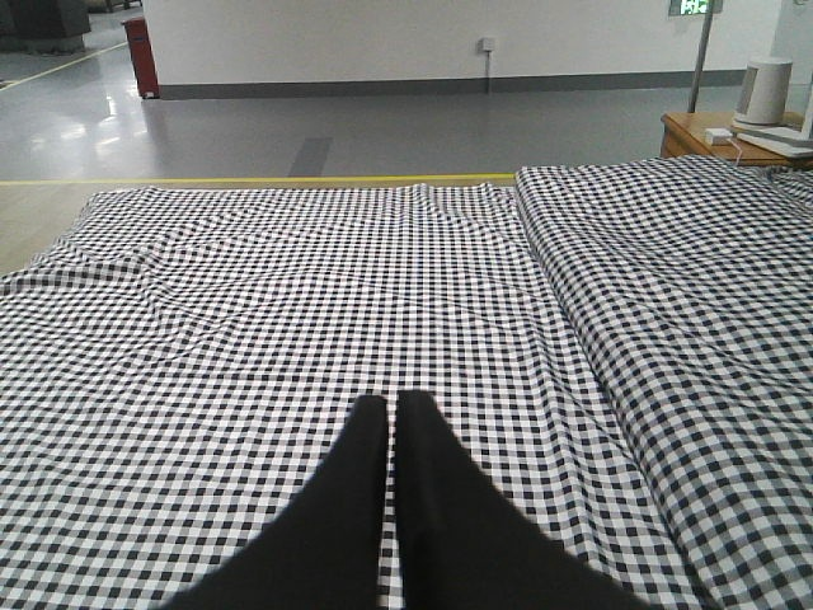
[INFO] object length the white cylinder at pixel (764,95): 17.4 cm
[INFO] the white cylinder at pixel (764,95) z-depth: 173.1 cm
